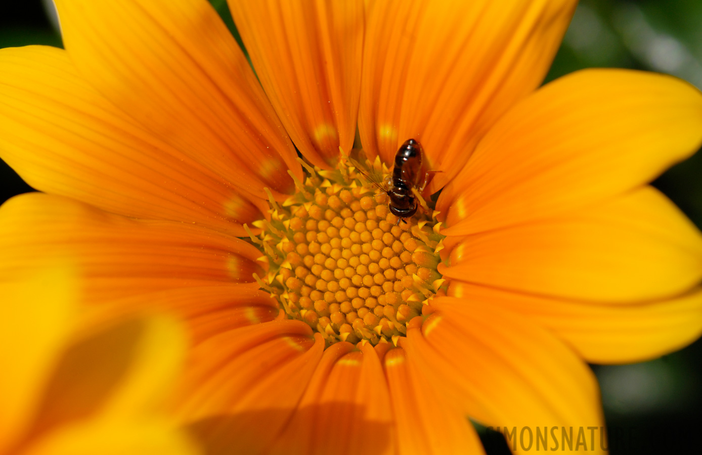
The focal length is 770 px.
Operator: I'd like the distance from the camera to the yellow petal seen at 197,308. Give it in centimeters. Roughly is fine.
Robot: 7 cm
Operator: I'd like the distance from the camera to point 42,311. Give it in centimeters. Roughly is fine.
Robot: 5 cm
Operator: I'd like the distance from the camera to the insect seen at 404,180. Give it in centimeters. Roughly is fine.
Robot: 7 cm
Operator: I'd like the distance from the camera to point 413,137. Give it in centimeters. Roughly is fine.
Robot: 7 cm
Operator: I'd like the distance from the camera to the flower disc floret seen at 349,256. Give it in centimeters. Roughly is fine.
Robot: 7 cm
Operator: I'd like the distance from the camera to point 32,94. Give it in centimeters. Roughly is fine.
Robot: 6 cm
